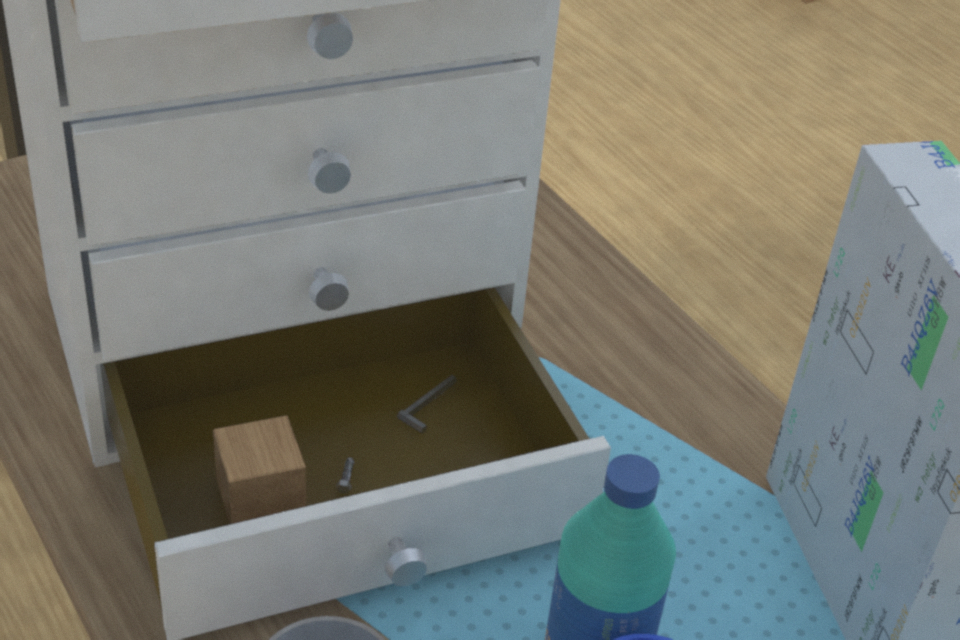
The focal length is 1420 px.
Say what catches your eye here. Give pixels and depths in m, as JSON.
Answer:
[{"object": "bottle", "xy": [614, 560], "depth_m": 0.805}, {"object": "hex key", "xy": [422, 403], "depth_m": 1.091}]

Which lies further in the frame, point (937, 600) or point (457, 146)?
point (457, 146)

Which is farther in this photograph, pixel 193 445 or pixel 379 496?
pixel 193 445

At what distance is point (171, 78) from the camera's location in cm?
85.2

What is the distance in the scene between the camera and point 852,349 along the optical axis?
0.924m

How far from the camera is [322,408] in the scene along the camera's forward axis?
1087mm

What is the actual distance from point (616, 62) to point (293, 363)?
6.058 feet

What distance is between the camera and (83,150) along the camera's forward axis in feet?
2.822

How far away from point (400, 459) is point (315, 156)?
251 millimetres

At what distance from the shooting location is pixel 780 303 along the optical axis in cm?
226.0

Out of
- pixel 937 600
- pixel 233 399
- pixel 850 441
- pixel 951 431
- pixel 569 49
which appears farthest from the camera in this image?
pixel 569 49

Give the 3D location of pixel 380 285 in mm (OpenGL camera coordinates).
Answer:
(-71, 25, -1019)

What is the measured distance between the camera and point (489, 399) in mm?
1108

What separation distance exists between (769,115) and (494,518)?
189.6 cm

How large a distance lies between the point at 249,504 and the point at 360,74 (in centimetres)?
30.2

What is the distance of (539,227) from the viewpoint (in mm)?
1312

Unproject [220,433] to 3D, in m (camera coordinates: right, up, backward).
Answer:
(-0.180, -0.079, -0.985)

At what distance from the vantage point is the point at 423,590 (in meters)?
0.976
